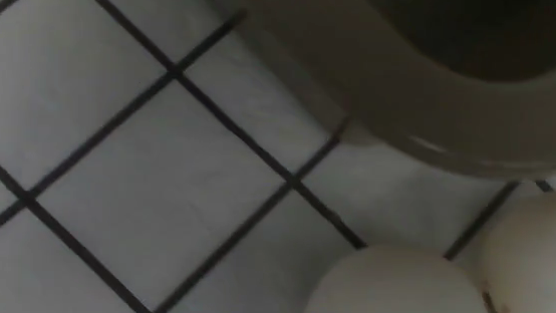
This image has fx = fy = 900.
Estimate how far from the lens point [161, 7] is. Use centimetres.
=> 23.6 centimetres
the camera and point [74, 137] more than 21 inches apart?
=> no
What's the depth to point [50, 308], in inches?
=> 8.0 inches
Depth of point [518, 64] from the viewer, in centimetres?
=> 23.6 centimetres
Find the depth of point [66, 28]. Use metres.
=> 0.229 metres
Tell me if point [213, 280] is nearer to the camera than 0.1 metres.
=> no
